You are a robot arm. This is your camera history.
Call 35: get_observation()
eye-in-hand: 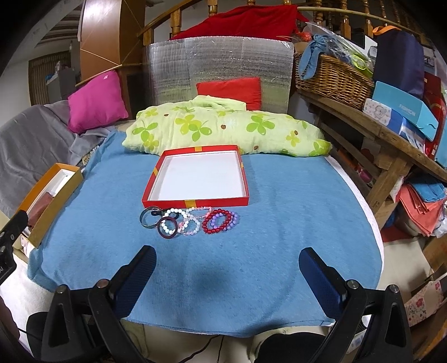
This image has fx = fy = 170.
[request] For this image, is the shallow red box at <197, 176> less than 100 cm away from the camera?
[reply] yes
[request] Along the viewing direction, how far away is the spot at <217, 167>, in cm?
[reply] 53.7 cm
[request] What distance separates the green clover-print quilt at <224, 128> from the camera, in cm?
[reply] 59.1 cm
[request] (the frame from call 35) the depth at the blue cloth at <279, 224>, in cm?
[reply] 37.9 cm
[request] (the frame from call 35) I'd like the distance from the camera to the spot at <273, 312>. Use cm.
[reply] 25.0 cm
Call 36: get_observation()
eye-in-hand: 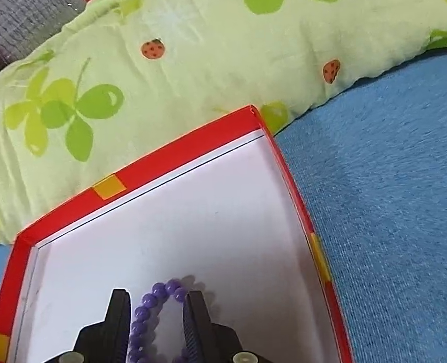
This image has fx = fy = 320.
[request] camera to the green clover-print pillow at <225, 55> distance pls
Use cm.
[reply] 22.9 cm
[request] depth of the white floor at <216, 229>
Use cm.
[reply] 20.6 cm
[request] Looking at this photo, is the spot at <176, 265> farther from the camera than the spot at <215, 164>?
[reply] no
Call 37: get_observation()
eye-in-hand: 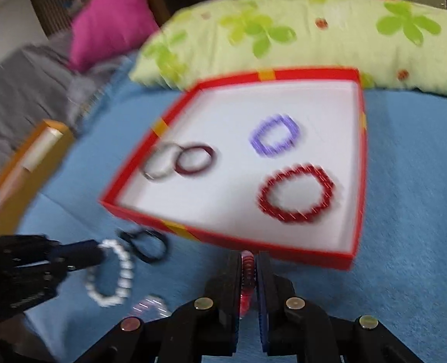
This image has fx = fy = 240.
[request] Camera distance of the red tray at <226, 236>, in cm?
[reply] 17.1 cm
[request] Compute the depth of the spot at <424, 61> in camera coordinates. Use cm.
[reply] 20.1 cm
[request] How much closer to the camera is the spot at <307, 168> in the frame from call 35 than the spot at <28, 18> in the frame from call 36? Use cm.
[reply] 13.0 cm
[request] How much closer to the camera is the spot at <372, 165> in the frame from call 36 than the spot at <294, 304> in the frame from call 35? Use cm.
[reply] 6.1 cm
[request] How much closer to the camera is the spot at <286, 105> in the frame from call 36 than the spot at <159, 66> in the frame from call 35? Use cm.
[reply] 61.8 cm
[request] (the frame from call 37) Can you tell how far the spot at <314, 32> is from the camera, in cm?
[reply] 28.6 cm
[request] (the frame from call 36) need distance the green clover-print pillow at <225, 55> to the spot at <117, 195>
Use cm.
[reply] 14.7 cm
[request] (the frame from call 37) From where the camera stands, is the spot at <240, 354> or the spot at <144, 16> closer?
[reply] the spot at <240, 354>
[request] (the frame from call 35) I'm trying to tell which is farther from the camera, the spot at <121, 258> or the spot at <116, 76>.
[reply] the spot at <116, 76>
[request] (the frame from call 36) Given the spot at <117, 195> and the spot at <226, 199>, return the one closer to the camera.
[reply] the spot at <226, 199>
